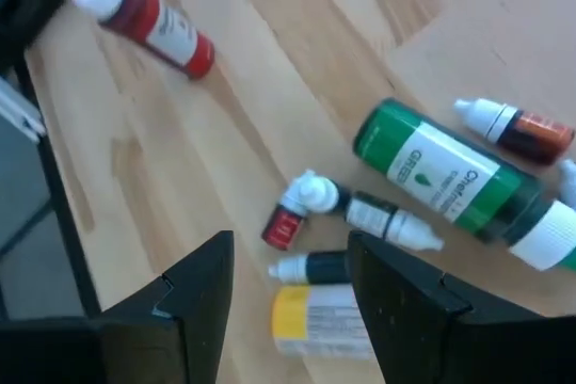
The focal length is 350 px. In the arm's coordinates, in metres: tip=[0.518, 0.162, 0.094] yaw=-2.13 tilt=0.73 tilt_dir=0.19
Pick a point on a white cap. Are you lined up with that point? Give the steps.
White cap: pixel (555, 236)
Going straight down, the gripper lands at: (376, 248)
Error right in the picture ≈ 0.074 m
Error up in the picture ≈ 0.005 m
Picture right, in the arm's axes = (cos(yaw), sin(yaw)) = (cos(-2.13), sin(-2.13)) = (-0.531, -0.848)
Picture up, in the arm's axes = (-sin(yaw), cos(yaw)) = (0.848, -0.531)
Move = error right * picture right + error up * picture up = 0.074 * (-0.531, -0.848) + 0.005 * (0.848, -0.531) = (-0.035, -0.065) m
Target = tip + move = (0.518, 0.162) + (-0.035, -0.065) = (0.483, 0.097) m
Length of the move = sqrt((-0.035)^2 + (-0.065)^2) = 0.074 m
Lined up (within 0.02 m)? 0.074 >= 0.02, so no
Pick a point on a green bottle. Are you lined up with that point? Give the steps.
Green bottle: pixel (472, 187)
Going straight down, the gripper lands at: (376, 248)
Error right in the picture ≈ 0.047 m
Error up in the picture ≈ 0.025 m
Picture right, in the arm's axes = (cos(yaw), sin(yaw)) = (cos(-2.13), sin(-2.13)) = (-0.531, -0.848)
Picture up, in the arm's axes = (-sin(yaw), cos(yaw)) = (0.848, -0.531)
Move = error right * picture right + error up * picture up = 0.047 * (-0.531, -0.848) + 0.025 * (0.848, -0.531) = (-0.004, -0.053) m
Target = tip + move = (0.518, 0.162) + (-0.004, -0.053) = (0.514, 0.109) m
Length of the move = sqrt((-0.004)^2 + (-0.053)^2) = 0.053 m
Lined up (within 0.02 m)? 0.053 >= 0.02, so no
